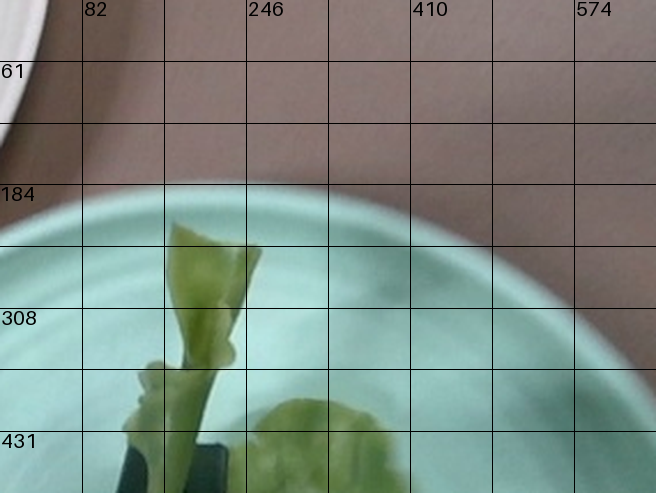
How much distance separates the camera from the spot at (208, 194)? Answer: 16.4 centimeters
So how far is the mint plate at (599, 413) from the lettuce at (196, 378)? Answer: 8.0 centimeters
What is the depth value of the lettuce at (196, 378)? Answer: 14.1 centimeters
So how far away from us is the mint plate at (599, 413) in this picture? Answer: 17.6 centimeters
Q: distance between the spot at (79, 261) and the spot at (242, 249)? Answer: 3.9 centimeters
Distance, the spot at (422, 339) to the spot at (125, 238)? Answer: 6.2 centimeters
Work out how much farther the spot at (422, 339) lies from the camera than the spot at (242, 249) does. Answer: 3.3 centimeters
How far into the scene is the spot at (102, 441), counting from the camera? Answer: 18.7 centimeters
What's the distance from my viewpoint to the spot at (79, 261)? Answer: 17.0 centimeters
